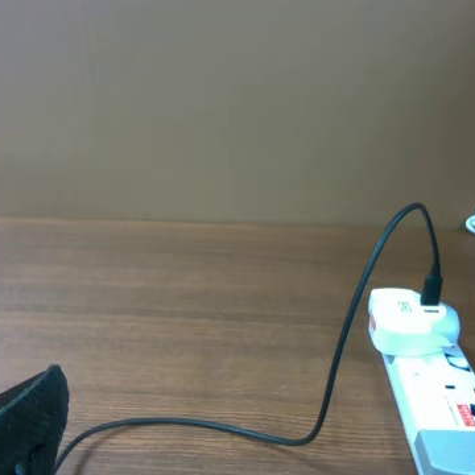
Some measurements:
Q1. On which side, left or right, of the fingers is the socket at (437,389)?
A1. Pretty sure it's right.

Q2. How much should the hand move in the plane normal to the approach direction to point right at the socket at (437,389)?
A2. Shift 12.0 centimetres right and 16.4 centimetres down.

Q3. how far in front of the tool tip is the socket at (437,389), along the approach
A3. Around 17.0 centimetres to go.

